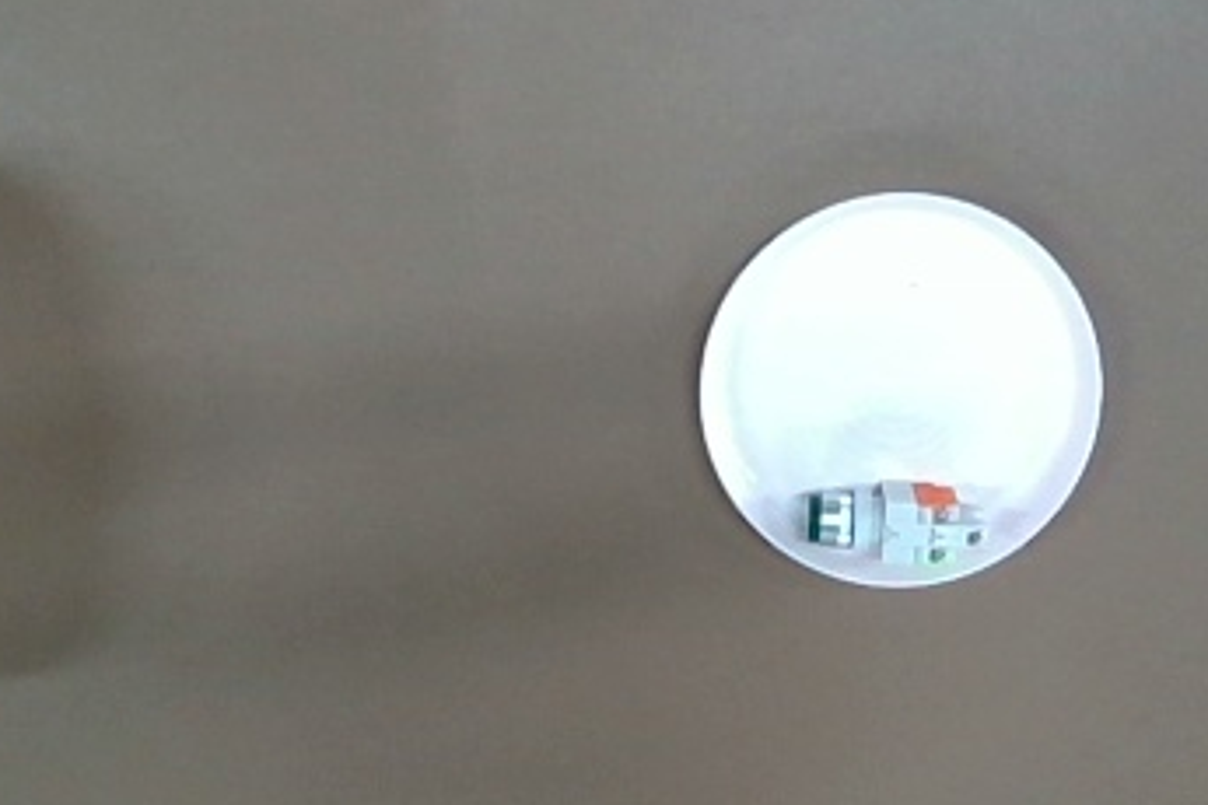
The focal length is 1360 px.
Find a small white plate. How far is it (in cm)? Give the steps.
Location: (908, 337)
Opposite edges: (759, 532), (1042, 249)
Size in pixels = √((1042 - 759)² + (532 - 249)²) = 400 px
True size ≈ 18.5 cm
Distance from the camera = focal length · true size / size in pixels = 1360 · 18.5 / 400 = 62.9 cm
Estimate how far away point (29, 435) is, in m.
0.65
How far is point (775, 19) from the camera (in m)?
0.61
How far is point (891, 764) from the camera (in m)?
0.68
